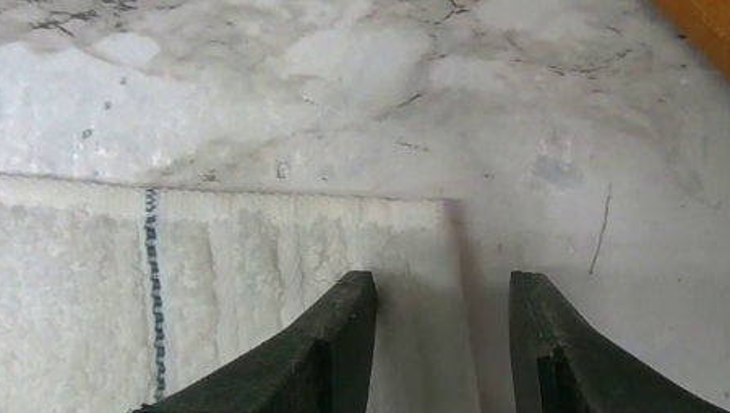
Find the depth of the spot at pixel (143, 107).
Approximately 16.1 cm
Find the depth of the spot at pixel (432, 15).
Approximately 15.2 cm
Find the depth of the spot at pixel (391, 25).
Approximately 15.4 cm
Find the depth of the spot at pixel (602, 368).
Approximately 8.8 cm
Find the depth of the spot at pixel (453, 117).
Approximately 15.3 cm
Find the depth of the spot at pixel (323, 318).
Approximately 11.6 cm
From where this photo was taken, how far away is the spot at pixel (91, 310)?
Approximately 16.3 cm
